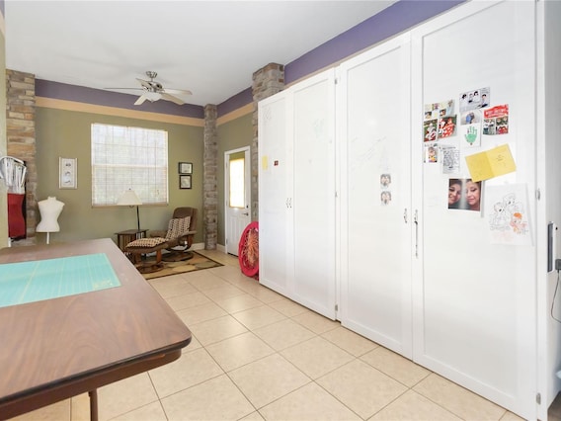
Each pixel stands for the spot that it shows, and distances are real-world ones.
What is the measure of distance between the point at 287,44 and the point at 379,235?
2896 mm

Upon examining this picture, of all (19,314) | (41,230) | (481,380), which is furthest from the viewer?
(41,230)

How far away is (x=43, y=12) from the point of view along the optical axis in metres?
3.29

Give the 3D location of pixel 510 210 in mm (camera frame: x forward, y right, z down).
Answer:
(1662, 1329, 2)

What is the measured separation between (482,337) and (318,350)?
1.21 metres

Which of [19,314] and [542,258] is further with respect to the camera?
[542,258]

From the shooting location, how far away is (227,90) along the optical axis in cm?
565

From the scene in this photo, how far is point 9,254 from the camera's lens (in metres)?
2.08

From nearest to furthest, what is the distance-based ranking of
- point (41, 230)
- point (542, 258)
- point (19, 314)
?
point (19, 314) → point (542, 258) → point (41, 230)

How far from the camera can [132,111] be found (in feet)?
19.2

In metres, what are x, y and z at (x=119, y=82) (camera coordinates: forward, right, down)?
(5.24, -2.77, -2.21)

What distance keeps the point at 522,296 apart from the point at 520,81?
48.1 inches

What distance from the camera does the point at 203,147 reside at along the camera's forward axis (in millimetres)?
6713

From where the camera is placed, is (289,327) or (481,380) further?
(289,327)

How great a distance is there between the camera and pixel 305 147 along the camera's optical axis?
3237 millimetres

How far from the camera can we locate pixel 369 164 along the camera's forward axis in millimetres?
2523

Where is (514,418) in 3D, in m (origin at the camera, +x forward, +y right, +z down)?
(1.67, 1.36, 1.21)

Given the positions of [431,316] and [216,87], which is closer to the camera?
[431,316]

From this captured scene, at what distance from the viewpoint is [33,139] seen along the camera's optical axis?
192 inches

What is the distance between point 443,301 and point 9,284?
98.4 inches

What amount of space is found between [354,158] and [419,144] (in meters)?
0.64

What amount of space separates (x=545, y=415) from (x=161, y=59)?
17.6 feet

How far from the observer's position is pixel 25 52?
164 inches
